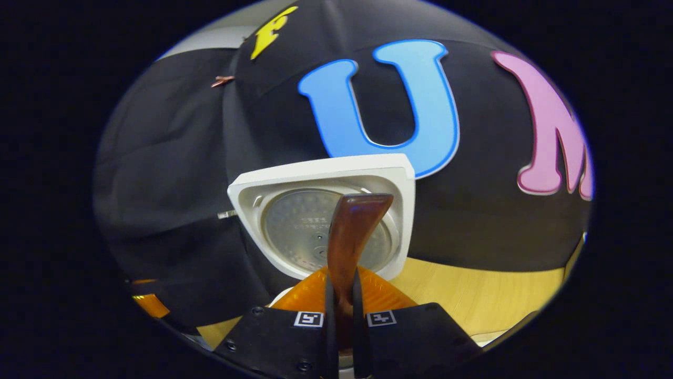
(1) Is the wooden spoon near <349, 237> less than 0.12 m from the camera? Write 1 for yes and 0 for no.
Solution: 1
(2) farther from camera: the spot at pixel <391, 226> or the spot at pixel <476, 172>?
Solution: the spot at pixel <476, 172>
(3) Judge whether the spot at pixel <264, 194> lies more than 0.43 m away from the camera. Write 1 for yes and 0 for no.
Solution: 0
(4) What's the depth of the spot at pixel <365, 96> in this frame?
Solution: approx. 0.251 m
